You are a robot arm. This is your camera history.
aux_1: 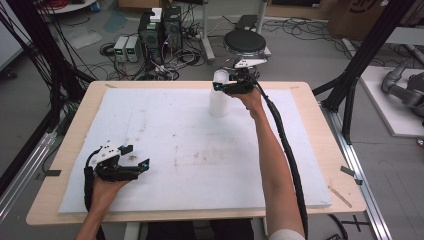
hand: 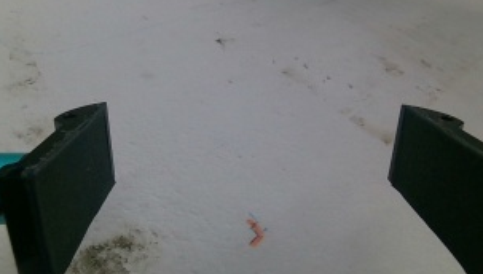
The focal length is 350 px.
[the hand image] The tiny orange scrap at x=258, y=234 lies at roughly 136 mm from the camera.
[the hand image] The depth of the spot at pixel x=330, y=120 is 192 mm.
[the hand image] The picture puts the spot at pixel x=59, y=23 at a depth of 219 mm.
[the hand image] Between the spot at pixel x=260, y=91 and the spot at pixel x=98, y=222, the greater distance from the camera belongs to the spot at pixel x=260, y=91.
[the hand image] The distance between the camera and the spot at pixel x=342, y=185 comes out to 160 mm.
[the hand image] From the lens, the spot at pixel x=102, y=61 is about 197 mm away.
